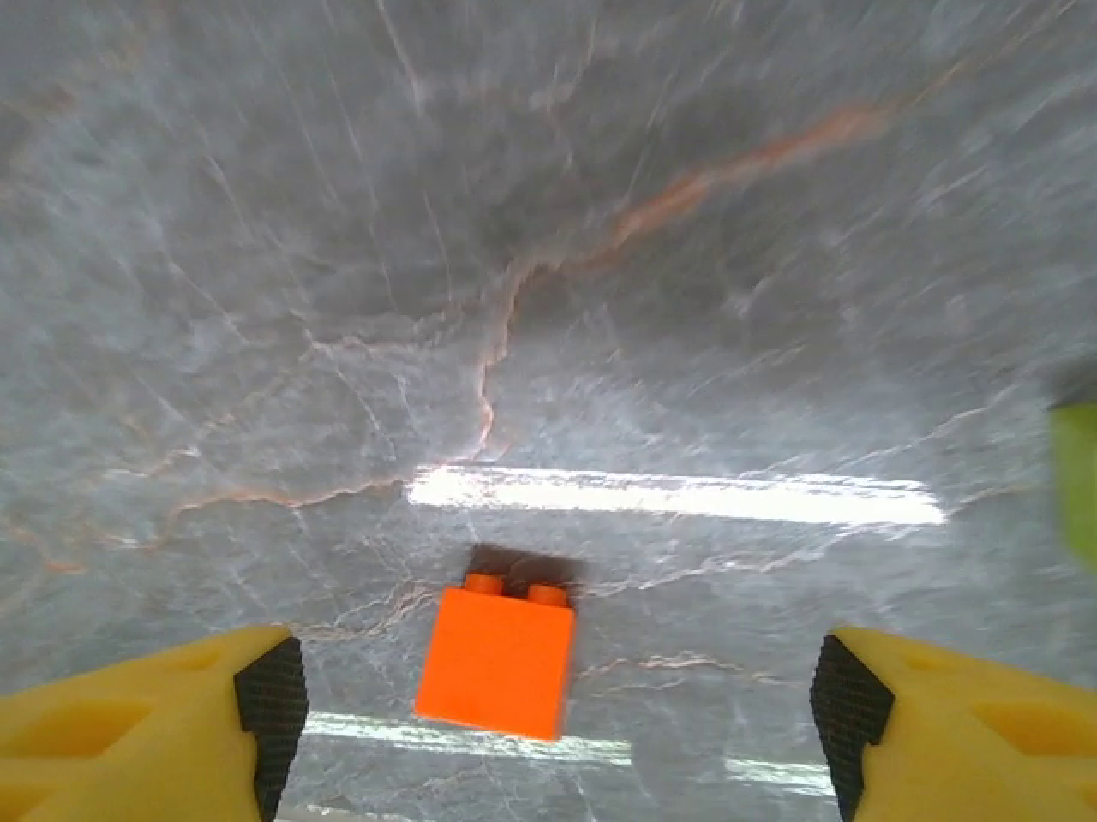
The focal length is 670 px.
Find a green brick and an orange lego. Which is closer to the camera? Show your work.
Green brick: at (1072, 420), depth ~ 13.0 cm
Orange lego: at (497, 658), depth ~ 15.1 cm
Compare the depths: 13.0 < 15.1
Closer: green brick
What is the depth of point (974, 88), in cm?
11.9
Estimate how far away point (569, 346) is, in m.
0.147
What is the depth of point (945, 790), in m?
0.064
